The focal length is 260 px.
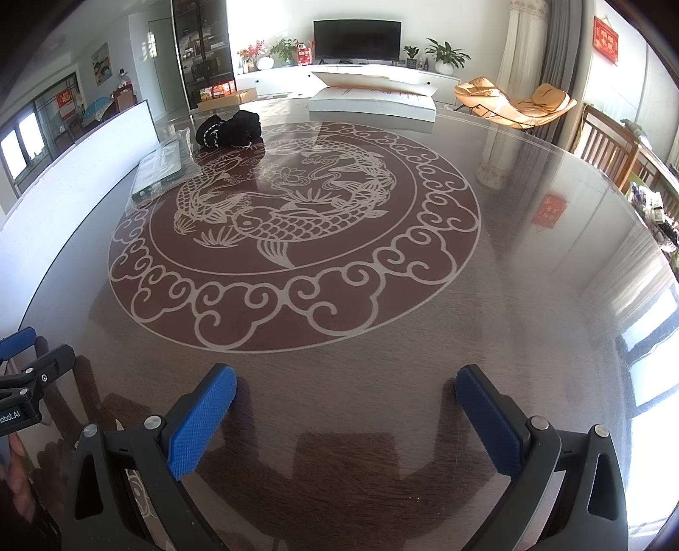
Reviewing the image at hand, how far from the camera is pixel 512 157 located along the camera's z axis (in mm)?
278

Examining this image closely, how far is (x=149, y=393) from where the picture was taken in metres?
0.105

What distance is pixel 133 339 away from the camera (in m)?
0.123

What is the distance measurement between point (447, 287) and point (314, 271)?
79 mm

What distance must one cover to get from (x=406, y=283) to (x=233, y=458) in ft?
0.422

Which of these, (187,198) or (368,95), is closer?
(187,198)

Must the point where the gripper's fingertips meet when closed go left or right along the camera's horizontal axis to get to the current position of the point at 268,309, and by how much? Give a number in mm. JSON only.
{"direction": "left", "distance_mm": 42}

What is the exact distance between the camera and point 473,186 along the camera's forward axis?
0.704 ft

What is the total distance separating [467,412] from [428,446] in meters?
0.023

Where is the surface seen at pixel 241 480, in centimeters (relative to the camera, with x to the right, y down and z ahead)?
(-4.5, 8.3, 8.6)

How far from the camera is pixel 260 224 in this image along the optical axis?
0.179 m

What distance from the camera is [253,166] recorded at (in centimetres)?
23.7

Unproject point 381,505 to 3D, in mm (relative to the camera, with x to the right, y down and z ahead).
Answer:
(15, 89, 81)

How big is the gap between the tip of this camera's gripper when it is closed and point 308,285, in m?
0.048

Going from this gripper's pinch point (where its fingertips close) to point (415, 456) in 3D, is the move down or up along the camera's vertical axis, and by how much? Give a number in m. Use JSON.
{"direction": "down", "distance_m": 0.035}

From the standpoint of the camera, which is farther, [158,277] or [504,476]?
[158,277]

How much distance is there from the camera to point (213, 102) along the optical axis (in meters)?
2.041

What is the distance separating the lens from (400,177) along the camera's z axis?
217 millimetres

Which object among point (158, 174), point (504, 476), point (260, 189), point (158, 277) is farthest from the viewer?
point (158, 174)

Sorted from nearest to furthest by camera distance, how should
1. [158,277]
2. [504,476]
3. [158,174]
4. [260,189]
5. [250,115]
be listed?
1. [504,476]
2. [158,277]
3. [260,189]
4. [158,174]
5. [250,115]

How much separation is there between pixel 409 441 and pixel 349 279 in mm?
92

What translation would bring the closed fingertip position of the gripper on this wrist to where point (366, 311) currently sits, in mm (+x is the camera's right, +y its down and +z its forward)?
(11, -26, 7)

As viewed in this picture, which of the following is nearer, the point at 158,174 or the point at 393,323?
the point at 393,323

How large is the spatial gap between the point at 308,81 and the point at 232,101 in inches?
32.68

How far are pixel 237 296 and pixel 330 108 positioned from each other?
368 millimetres

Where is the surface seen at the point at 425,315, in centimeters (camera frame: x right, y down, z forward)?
(4.3, 1.3, 13.4)

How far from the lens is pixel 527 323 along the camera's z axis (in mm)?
130
